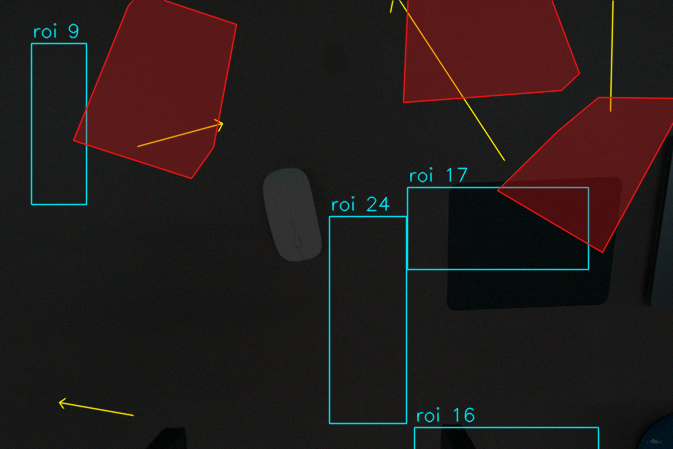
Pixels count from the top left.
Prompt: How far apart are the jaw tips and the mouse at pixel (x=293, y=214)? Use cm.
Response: The gap is 37 cm.

